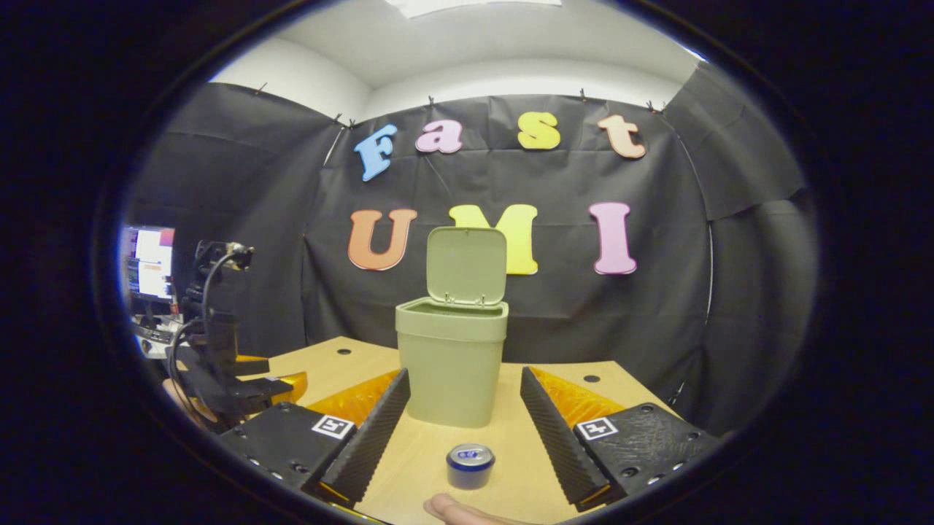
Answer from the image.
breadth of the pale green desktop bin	19.3 centimeters
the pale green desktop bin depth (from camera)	37.3 centimeters
